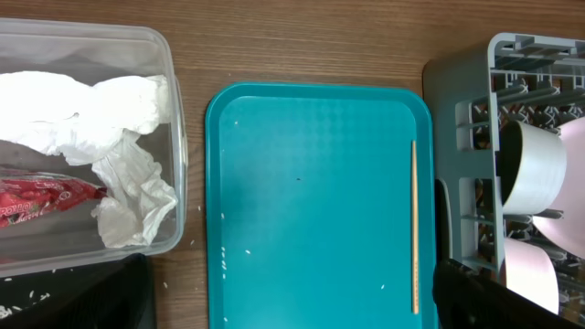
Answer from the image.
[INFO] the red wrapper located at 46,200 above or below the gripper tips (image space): above
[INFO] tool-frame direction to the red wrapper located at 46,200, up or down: down
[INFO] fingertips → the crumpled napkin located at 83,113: 29.3cm
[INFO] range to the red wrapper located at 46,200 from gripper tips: 25.3cm
